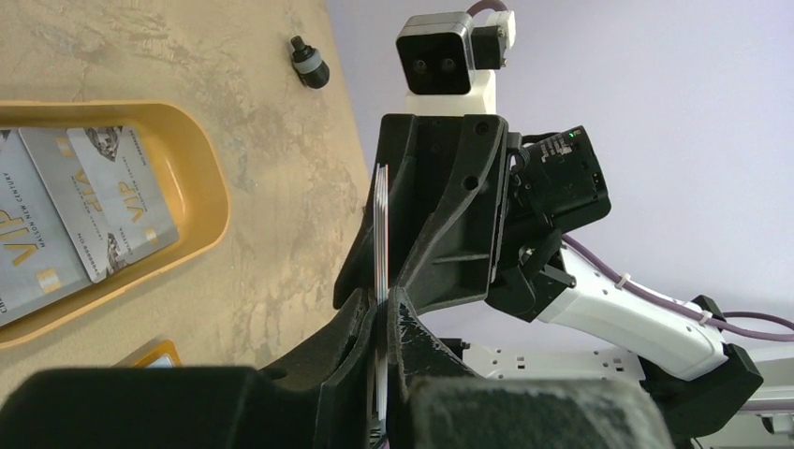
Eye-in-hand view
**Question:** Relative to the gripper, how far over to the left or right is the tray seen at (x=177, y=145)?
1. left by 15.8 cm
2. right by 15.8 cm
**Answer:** 1. left by 15.8 cm

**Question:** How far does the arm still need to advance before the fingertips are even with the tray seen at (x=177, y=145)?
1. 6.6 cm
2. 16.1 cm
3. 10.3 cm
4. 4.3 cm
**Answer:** 2. 16.1 cm

